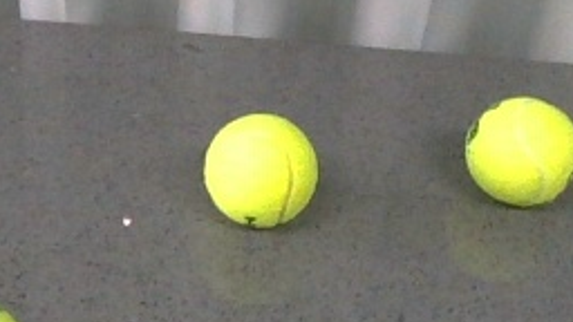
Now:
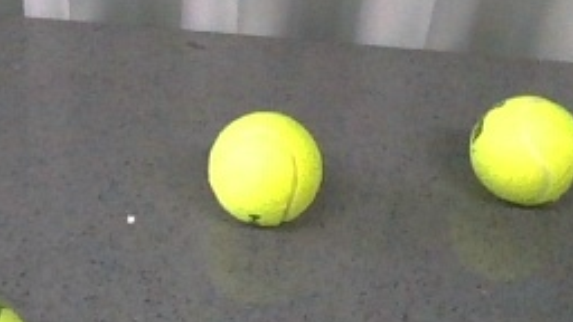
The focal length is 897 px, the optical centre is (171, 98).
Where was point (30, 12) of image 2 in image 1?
[26, 14]
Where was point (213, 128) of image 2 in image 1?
[209, 130]
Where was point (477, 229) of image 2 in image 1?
[473, 230]
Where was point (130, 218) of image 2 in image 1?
[127, 220]
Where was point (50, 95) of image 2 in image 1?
[46, 97]
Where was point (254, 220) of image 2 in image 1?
[249, 222]
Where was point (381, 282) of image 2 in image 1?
[377, 284]
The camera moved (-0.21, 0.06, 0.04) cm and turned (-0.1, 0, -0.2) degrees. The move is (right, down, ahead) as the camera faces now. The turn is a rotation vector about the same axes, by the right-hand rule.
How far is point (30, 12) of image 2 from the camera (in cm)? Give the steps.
Same point in image 1: (26, 14)
Lens distortion: small
With the camera's turn undone = (26, 14) rotated by (0.1, 0, 0.2) degrees = (26, 12)
Shift in x = 26 - 30 = -4 px, too small to triangulate
Depth ≈ 75.5 cm
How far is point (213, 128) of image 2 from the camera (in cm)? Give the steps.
Same point in image 1: (209, 130)
Lens distortion: small
With the camera's turn undone = (209, 130) rotated by (0.1, 0, 0.2) degrees = (209, 129)
Shift in x = 209 - 213 = -4 px, too small to triangulate
Depth ≈ 62.2 cm
